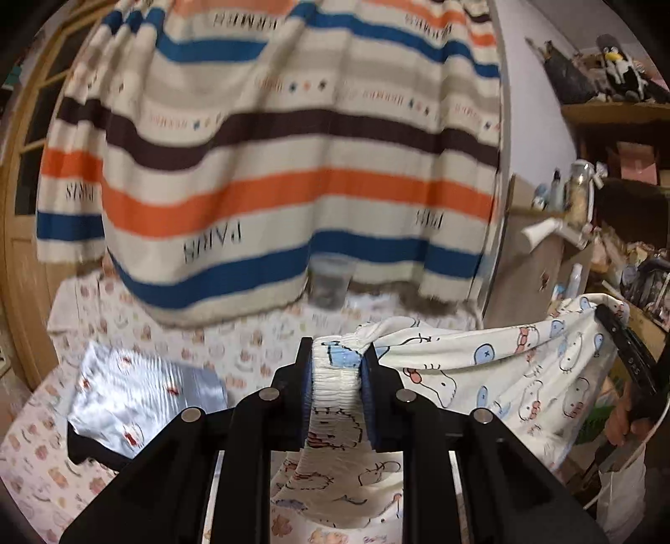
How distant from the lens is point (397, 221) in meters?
0.556

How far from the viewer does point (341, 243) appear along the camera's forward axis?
1.875 feet

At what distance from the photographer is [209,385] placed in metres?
0.303

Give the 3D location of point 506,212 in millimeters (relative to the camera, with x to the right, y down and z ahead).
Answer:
(496, -191, 597)

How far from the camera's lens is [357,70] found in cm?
42.0

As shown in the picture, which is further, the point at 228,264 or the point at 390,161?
the point at 390,161

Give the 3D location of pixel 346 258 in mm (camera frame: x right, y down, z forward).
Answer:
(30, -46, 570)

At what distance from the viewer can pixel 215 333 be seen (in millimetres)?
485

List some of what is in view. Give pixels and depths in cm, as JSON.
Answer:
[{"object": "folded silvery blue garment", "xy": [138, 397], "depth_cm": 21.8}, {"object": "bear-print sheet", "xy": [260, 334], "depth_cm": 51.1}, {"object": "gathered elastic waistband", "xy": [335, 376], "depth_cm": 10.7}, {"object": "striped curtain", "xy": [272, 167], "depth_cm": 42.0}, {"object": "grey cup", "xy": [330, 280], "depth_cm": 53.4}]

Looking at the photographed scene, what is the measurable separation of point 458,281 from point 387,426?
0.530 m

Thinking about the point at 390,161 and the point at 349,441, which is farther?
the point at 390,161

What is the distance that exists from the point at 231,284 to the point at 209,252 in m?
0.075

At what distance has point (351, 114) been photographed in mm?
463

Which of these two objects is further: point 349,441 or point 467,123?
point 467,123

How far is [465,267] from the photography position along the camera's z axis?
522 mm

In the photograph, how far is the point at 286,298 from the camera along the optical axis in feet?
1.667

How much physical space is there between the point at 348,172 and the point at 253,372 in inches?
18.23

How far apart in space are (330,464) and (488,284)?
0.724 meters
